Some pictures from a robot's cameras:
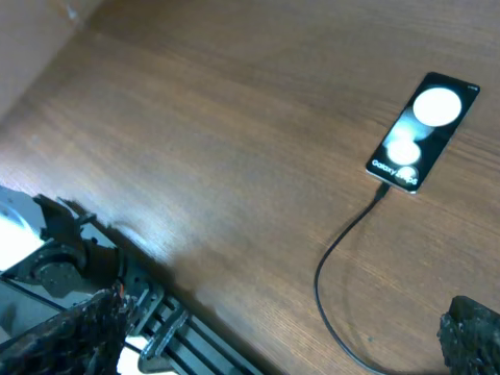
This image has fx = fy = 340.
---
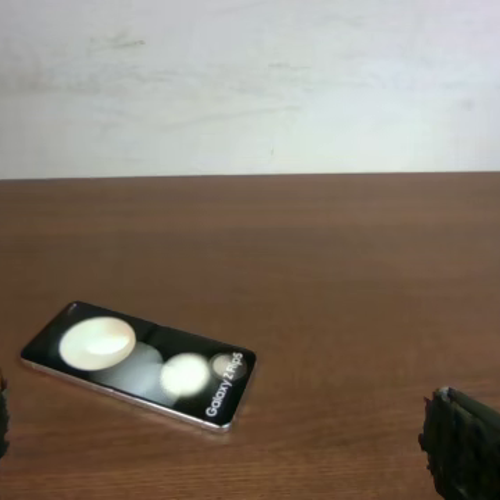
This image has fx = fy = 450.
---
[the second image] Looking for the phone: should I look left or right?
left

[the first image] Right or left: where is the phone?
right

